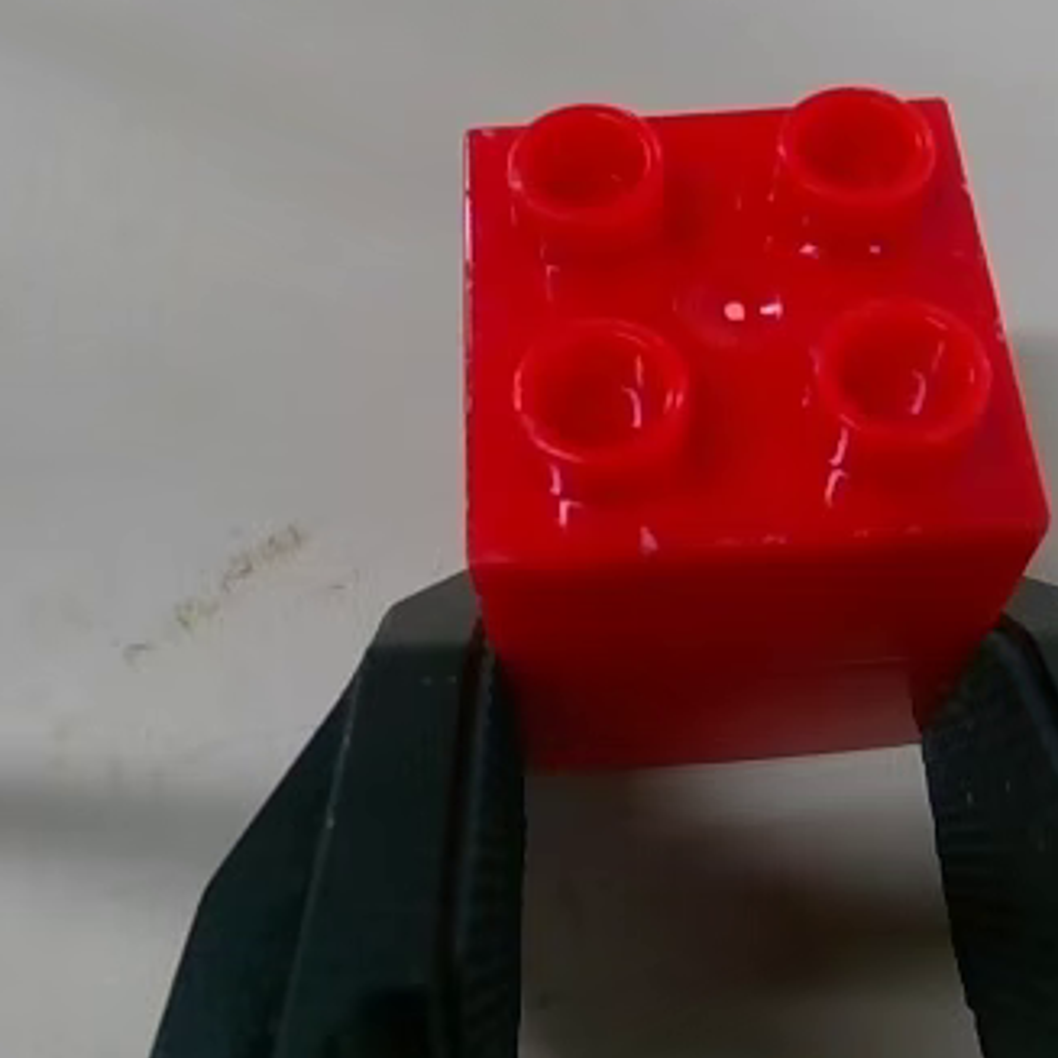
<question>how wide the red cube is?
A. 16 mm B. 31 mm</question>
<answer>B</answer>
